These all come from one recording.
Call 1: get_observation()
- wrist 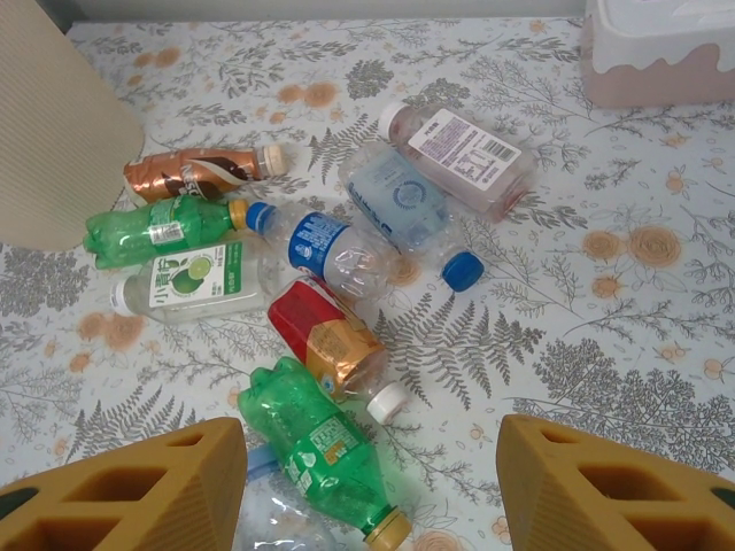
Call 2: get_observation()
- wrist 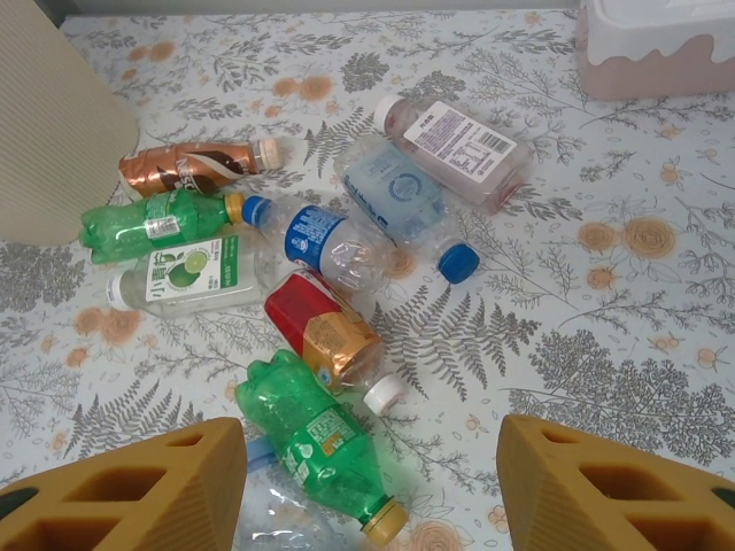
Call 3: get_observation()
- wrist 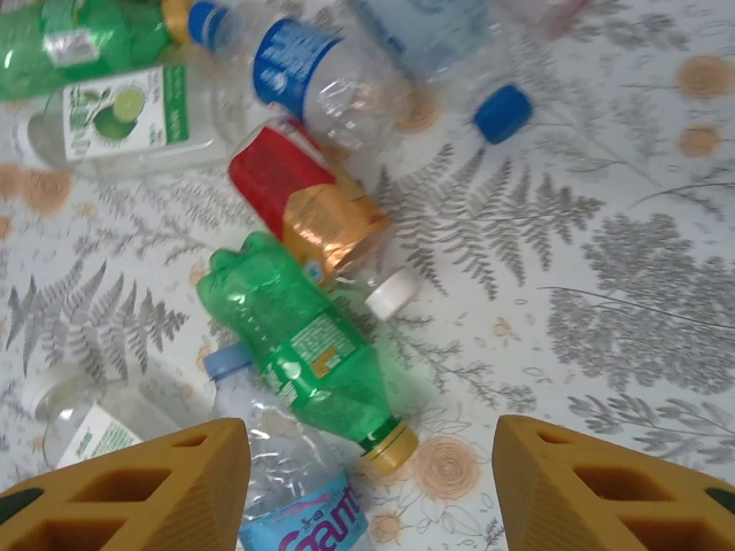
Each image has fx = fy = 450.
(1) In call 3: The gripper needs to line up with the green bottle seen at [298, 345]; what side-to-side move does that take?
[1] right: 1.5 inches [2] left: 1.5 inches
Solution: [2]
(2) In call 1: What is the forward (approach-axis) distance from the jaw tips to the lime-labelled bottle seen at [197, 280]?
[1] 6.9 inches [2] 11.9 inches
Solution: [2]
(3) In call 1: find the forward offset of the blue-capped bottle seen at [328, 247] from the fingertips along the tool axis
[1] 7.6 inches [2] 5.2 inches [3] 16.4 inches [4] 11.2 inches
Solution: [4]
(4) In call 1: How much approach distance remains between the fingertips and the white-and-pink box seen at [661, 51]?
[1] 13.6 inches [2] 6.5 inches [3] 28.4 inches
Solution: [1]
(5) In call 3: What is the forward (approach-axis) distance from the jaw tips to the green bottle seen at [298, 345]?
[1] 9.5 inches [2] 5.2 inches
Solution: [2]
